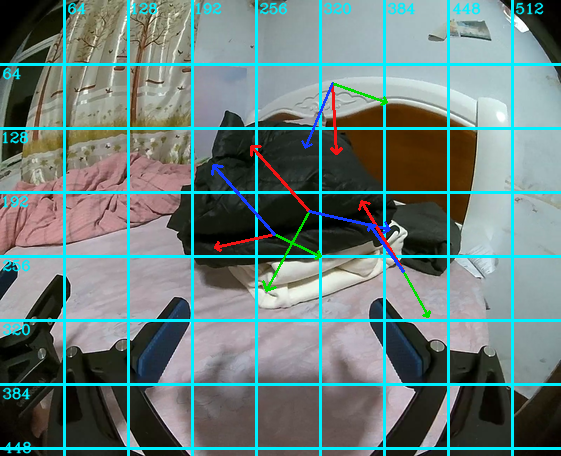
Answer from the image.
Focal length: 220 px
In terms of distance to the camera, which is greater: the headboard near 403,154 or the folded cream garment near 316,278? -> The headboard.
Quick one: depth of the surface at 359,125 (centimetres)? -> 69.1 cm.
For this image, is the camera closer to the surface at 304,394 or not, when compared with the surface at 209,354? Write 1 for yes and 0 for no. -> 1
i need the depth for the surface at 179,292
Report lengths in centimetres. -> 27.7 cm.
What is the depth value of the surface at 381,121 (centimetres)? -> 61.7 cm.
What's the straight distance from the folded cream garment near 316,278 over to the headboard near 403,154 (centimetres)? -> 56.1 cm.
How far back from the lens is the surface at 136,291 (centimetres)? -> 26.5 cm.
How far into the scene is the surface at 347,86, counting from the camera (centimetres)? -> 70.2 cm.
